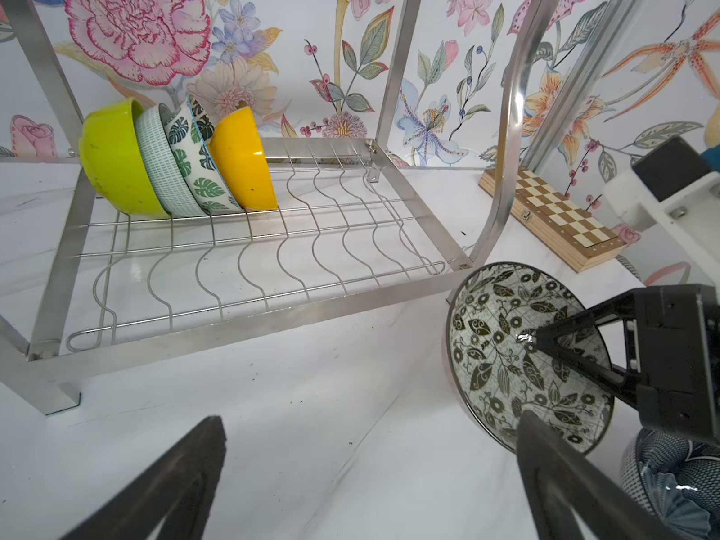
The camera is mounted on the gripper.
(1) The point at column 485, row 164 is less than 30 cm from camera, true?
Solution: Nope.
(2) i need the depth for the point at column 500, row 83
Solution: Roughly 58.6 cm.
(3) Tell me the distance from the viewpoint to the point at column 93, row 158.
Solution: Roughly 27.6 cm.
